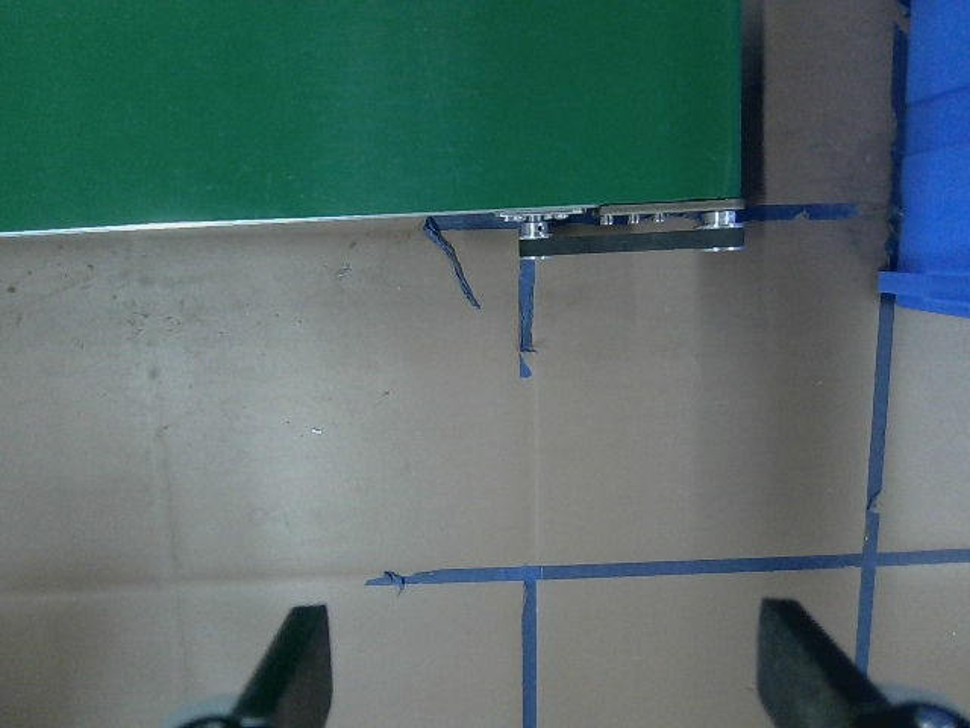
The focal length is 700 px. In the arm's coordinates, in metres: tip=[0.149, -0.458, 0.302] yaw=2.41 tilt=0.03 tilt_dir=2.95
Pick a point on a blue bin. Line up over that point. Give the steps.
Blue bin: pixel (931, 279)
Going straight down, the gripper lands at: (494, 407)
Offset right in the picture ≈ 0.253 m
Offset up in the picture ≈ 0.078 m
Picture right, in the arm's axes = (cos(yaw), sin(yaw)) = (cos(2.41), sin(2.41)) = (-0.744, 0.668)
Picture up, in the arm's axes = (-sin(yaw), cos(yaw)) = (-0.668, -0.744)
Move = offset right × picture right + offset up × picture up = 0.253 × (-0.744, 0.668) + 0.078 × (-0.668, -0.744) = (-0.240, 0.111) m
Goal = tip + move = (0.149, -0.458) + (-0.240, 0.111) = (-0.091, -0.347) m
Length of the move = √((-0.240)² + 0.111²) = 0.264 m
Lined up before the move (within 0.02 m)? 0.264 ≥ 0.02, so no
